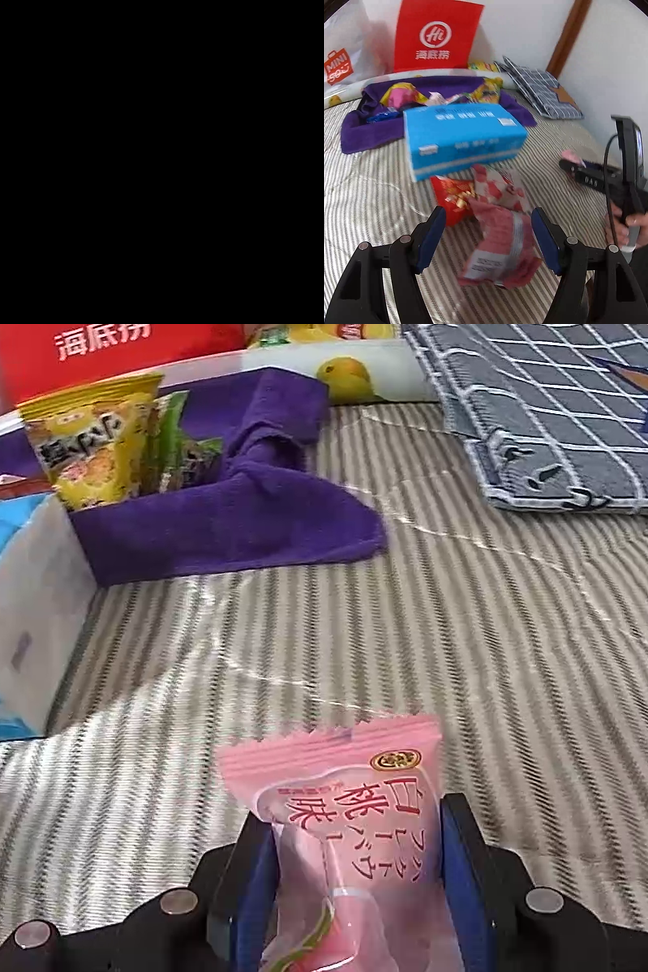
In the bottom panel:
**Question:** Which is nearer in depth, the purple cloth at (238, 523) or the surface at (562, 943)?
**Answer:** the surface at (562, 943)

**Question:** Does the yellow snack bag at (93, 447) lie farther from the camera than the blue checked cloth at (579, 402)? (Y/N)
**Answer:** N

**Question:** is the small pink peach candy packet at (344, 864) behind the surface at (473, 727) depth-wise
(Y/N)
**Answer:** N

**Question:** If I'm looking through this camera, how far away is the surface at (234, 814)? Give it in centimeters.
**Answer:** roughly 13.1 cm

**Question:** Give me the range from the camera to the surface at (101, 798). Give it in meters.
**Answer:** roughly 0.138 m

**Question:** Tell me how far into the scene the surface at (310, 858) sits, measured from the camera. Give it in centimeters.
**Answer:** roughly 9.8 cm

